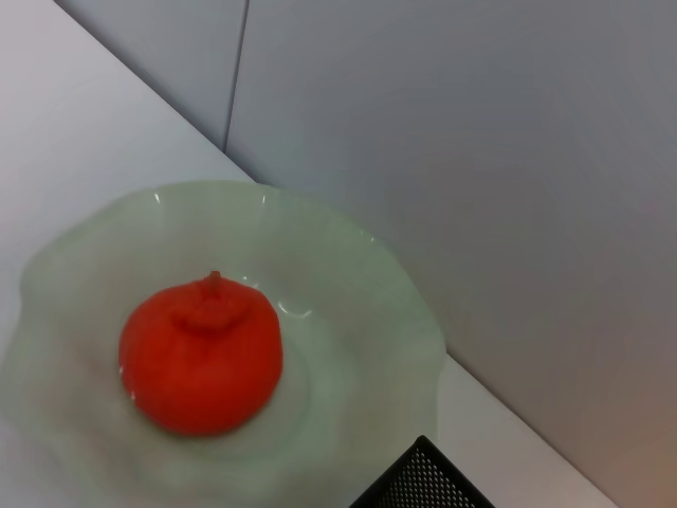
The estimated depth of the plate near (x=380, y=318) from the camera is 382 millimeters.
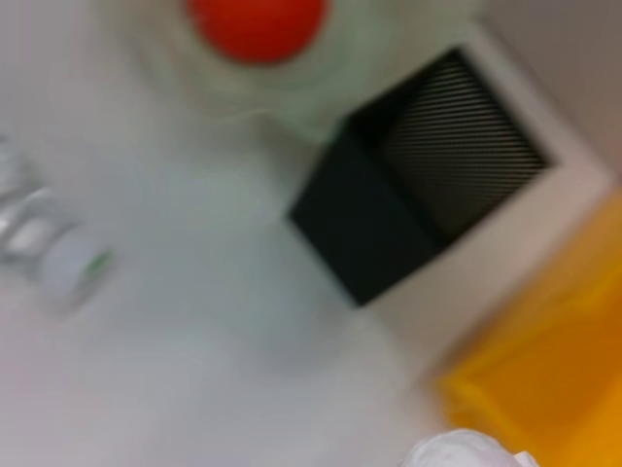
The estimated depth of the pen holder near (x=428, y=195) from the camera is 332 millimeters.
